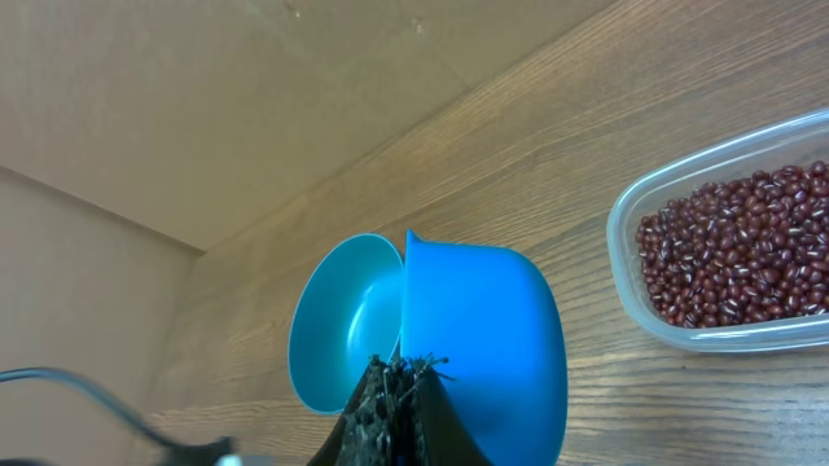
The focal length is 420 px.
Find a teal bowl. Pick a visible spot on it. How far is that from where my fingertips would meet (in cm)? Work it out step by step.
Where the fingertips would meet: pixel (410, 385), depth ~ 9.5 cm
Teal bowl: pixel (350, 308), depth ~ 46.5 cm
Forward = object depth - fingertip depth = 46.5 - 9.5 = 37.0 cm
Right of the fingertips ~ -6.7 cm
Down from the fingertips ~ 5.1 cm
Straight-line distance = sqrt(forward**2 + right**2 + down**2) = sqrt(37.0**2 + (-6.7)**2 + 5.1**2) = 37.9 cm
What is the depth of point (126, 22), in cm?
51.3
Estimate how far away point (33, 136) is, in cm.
69.7
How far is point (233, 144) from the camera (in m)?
0.69
